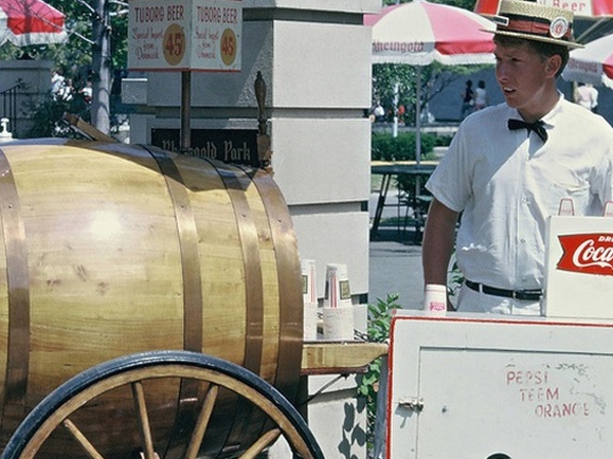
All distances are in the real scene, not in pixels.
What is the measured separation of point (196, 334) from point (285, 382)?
0.42 metres

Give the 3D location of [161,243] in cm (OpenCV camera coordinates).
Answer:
(-44, 4, 524)

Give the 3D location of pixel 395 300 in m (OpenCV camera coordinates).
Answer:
(0.37, 0.30, 7.26)

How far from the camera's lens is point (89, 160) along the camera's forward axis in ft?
17.7

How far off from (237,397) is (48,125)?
24.8 meters

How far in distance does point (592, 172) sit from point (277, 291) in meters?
1.08

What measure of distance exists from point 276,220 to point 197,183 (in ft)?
0.92

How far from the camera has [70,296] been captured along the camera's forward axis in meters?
5.08

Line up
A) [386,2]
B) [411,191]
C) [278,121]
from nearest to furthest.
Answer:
[278,121], [411,191], [386,2]

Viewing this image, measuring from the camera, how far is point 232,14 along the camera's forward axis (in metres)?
6.21

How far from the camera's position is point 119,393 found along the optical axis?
5.12 m

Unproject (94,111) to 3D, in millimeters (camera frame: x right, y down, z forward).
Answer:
(-2907, -1624, 23778)

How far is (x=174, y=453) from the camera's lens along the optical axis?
539cm

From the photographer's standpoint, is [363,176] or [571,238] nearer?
[571,238]

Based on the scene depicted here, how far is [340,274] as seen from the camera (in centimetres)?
593

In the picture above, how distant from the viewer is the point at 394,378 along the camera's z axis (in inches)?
176

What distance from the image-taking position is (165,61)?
243 inches

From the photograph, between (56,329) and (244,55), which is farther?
(244,55)

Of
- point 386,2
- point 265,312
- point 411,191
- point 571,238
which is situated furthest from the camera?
point 386,2

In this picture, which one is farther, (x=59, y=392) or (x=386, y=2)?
(x=386, y=2)

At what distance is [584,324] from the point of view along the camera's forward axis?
14.7 feet

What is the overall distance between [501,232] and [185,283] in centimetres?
105

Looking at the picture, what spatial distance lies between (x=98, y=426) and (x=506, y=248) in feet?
4.68
